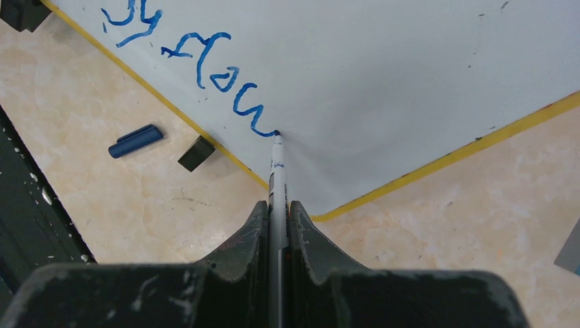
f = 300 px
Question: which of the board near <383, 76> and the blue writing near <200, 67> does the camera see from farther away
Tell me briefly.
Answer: The farther one is the blue writing.

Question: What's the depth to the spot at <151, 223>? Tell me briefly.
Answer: 9.7 inches from the camera.

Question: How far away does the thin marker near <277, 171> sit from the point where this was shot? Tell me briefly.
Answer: About 6.1 inches from the camera.

